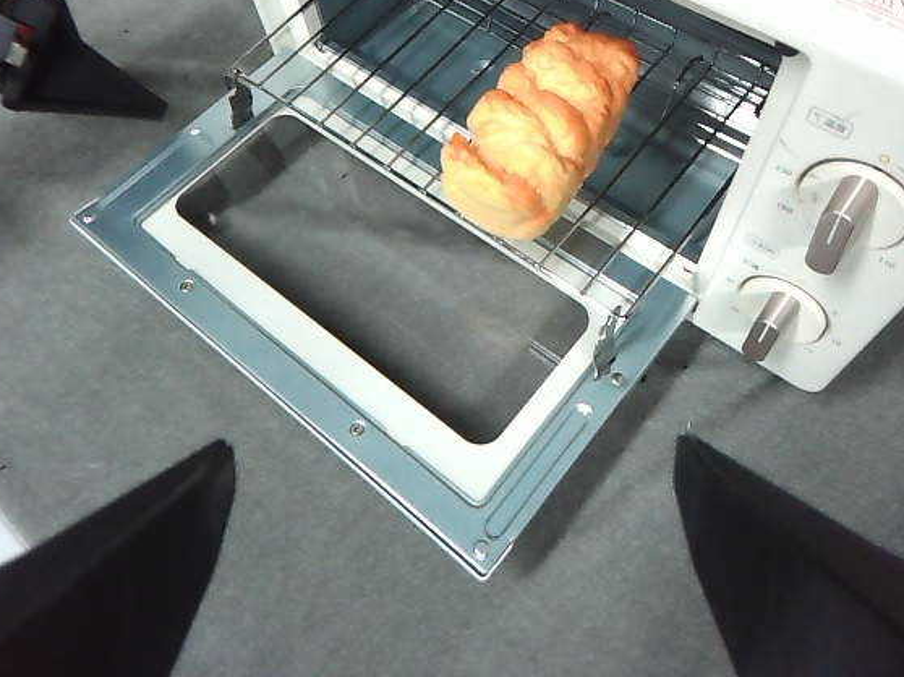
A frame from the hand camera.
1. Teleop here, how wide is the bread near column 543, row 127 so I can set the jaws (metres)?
Around 0.055m
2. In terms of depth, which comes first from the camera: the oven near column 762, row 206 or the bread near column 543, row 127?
The oven
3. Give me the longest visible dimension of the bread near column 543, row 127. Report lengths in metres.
Around 0.100m
